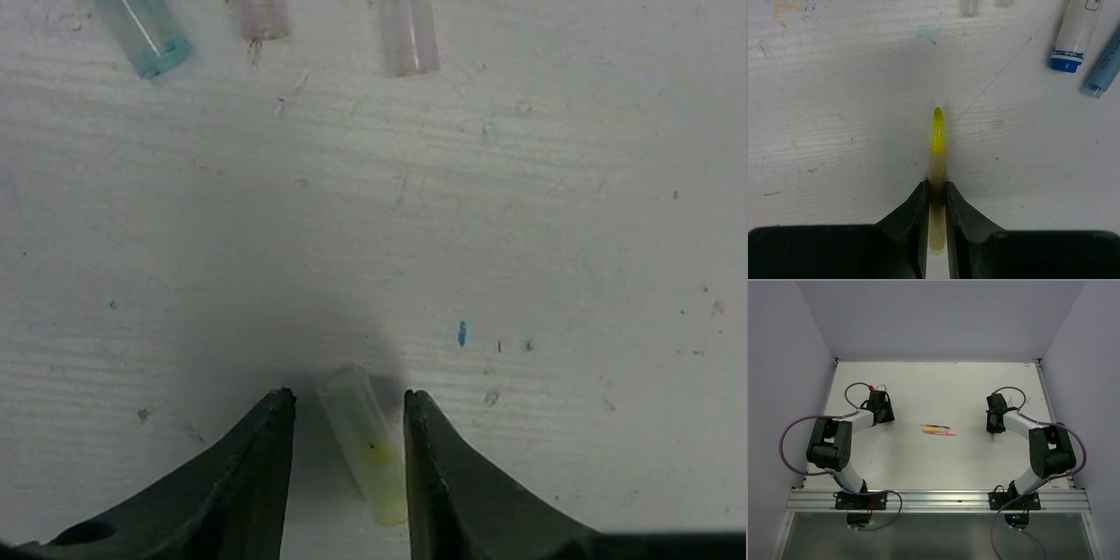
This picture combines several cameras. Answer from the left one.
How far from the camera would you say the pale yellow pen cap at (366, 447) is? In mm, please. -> 156 mm
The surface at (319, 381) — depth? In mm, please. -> 152 mm
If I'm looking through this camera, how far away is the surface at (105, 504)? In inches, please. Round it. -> 6 in
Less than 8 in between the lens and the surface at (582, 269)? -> yes
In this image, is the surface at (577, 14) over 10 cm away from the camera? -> yes
